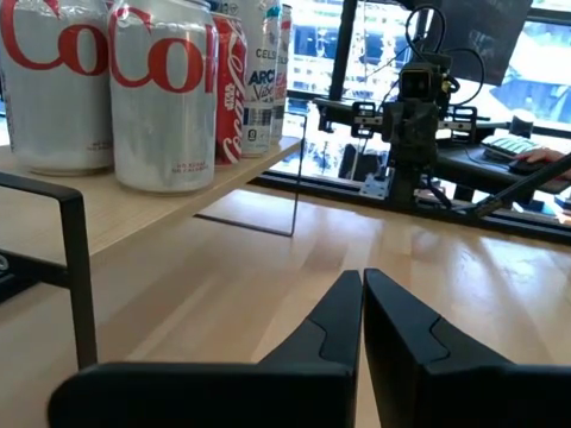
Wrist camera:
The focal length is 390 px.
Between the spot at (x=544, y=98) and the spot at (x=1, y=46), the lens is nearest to the spot at (x=1, y=46).
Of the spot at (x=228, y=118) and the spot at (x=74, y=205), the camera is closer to the spot at (x=74, y=205).
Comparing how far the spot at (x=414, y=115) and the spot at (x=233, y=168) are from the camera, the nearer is the spot at (x=233, y=168).
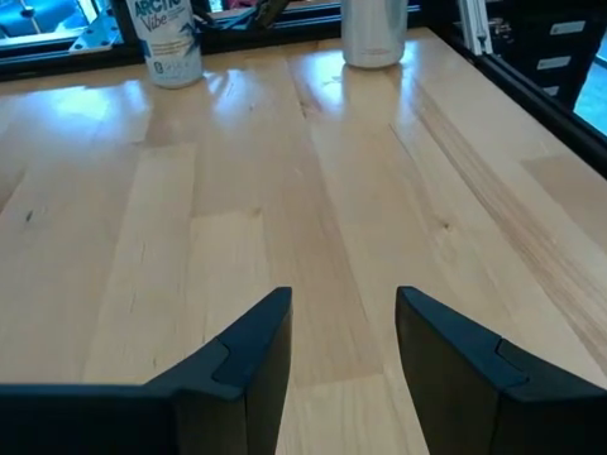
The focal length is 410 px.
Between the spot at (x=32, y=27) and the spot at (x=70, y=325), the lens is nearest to the spot at (x=70, y=325).
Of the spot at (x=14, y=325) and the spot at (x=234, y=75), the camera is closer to the spot at (x=14, y=325).
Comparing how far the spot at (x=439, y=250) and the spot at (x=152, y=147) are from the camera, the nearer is the spot at (x=439, y=250).
